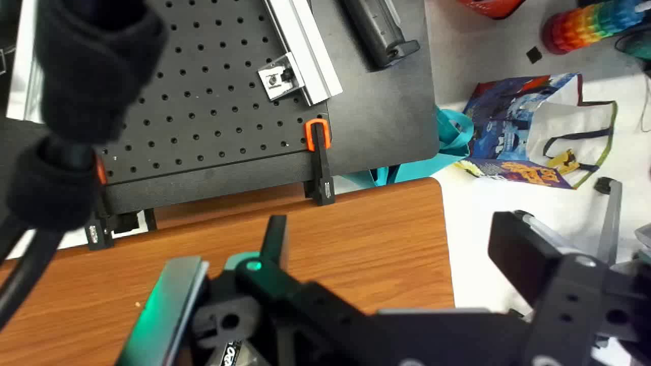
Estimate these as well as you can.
Query: Give the depth of the table at (77,300) relative to the camera.
Result: The table at (77,300) sits 42.4 centimetres from the camera.
Query: Give the depth of the surface at (371,236) relative to the camera.
Result: The surface at (371,236) sits 49.0 centimetres from the camera.
Query: Give the depth of the surface at (510,22) relative to the camera.
Result: The surface at (510,22) sits 118.9 centimetres from the camera.
